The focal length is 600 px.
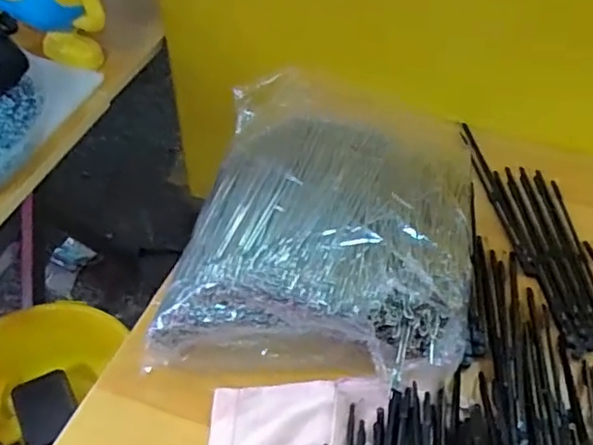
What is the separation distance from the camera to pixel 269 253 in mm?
373

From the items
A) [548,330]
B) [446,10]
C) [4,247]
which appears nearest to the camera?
[548,330]

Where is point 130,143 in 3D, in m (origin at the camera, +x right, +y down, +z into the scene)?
(-0.340, -0.161, 1.223)

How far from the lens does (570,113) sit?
570 mm

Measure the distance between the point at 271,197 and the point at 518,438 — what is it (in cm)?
21.4

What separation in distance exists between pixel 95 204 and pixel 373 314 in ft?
3.03

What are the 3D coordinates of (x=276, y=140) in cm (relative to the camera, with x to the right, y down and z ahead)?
(-1.6, -6.3, 46.4)

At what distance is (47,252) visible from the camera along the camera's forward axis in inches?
43.00

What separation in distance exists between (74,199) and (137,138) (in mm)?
184

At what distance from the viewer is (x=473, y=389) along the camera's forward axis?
38.5 centimetres

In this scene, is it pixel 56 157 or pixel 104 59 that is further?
pixel 104 59

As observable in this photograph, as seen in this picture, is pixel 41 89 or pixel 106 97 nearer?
pixel 41 89

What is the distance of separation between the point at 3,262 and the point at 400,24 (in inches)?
33.87

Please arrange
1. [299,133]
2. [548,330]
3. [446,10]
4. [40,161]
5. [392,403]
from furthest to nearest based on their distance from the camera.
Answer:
[446,10]
[40,161]
[299,133]
[548,330]
[392,403]

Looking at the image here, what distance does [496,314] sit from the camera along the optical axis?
41.8 centimetres

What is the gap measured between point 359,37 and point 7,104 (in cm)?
32.7

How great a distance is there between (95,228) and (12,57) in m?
0.70

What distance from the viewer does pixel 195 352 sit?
392 mm

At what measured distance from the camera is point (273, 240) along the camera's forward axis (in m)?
0.38

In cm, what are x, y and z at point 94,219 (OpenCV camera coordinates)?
(-39.8, -0.7, 117.7)

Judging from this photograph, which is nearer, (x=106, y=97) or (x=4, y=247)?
(x=106, y=97)

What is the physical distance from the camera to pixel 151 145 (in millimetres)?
1252

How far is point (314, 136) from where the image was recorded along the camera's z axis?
17.75 inches
